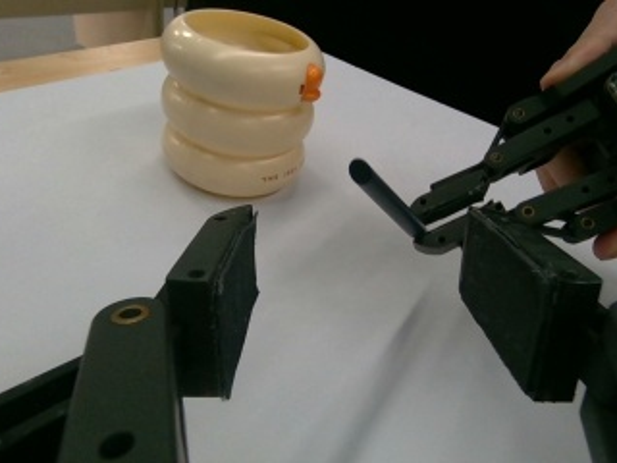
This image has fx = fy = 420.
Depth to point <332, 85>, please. 481 mm.
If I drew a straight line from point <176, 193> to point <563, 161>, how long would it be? 231 mm.
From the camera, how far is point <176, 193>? 283 mm.
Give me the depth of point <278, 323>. 221 mm.
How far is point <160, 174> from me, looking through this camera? 296 mm.
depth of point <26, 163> 278 mm.
